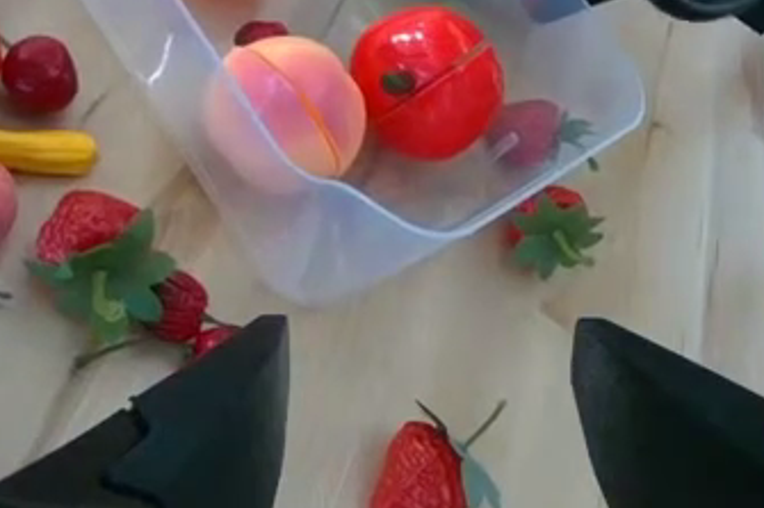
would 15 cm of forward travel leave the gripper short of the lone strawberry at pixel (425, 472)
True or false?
false
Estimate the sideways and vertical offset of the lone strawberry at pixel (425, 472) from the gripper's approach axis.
right by 0.7 cm and down by 9.2 cm
